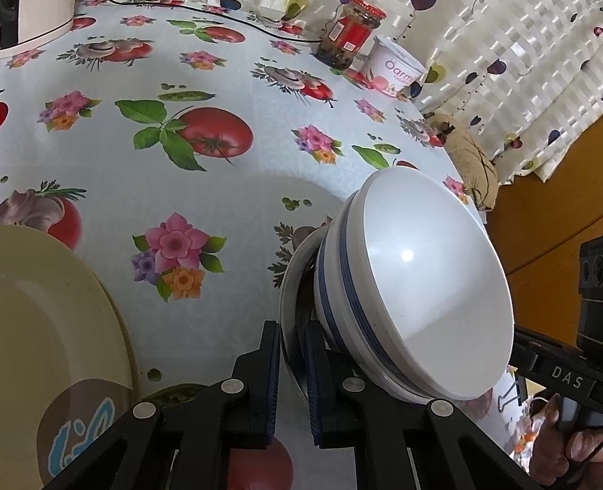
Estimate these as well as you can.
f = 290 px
Which object lies further away from the lens, the red jar at pixel (x=351, y=33) or the metal plate at pixel (x=291, y=298)?
[a] the red jar
[b] the metal plate
-> [a] the red jar
Which object lies further away from the lens, the surface at (x=186, y=384) or the yoghurt tub at pixel (x=398, y=68)?
[a] the surface at (x=186, y=384)
[b] the yoghurt tub at pixel (x=398, y=68)
-> [b] the yoghurt tub at pixel (x=398, y=68)
Which object lies further away from the lens, the surface at (x=442, y=104) or the surface at (x=357, y=242)?
[a] the surface at (x=357, y=242)
[b] the surface at (x=442, y=104)
-> [b] the surface at (x=442, y=104)
